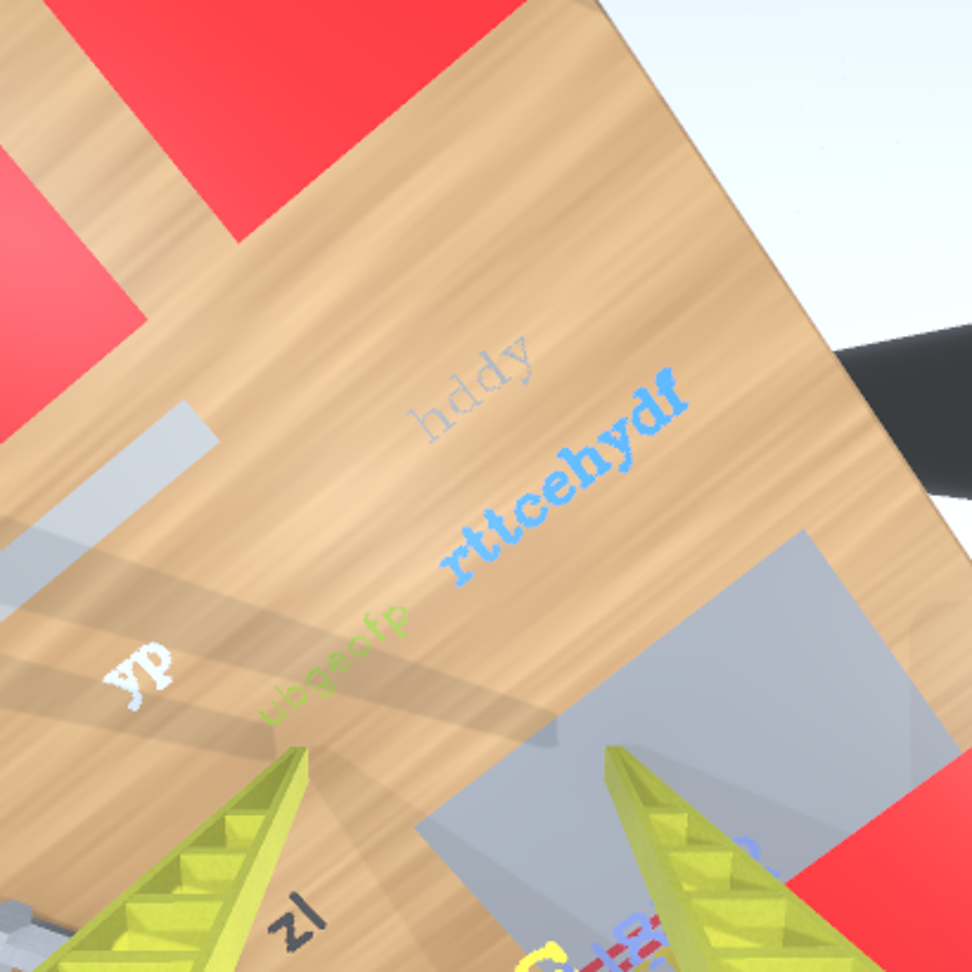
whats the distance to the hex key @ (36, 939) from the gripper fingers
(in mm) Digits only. 101
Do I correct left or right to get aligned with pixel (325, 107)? left
